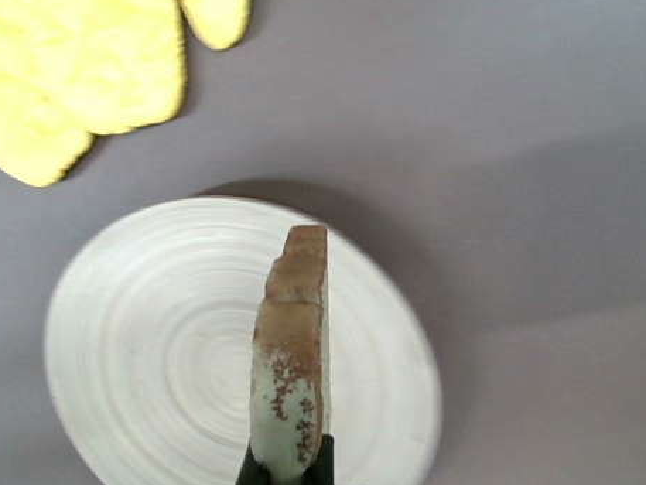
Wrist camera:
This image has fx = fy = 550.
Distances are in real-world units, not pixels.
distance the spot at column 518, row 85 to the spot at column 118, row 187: 29 centimeters
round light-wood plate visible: true
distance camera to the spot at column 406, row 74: 35 centimeters
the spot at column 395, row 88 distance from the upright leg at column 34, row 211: no upright leg visible
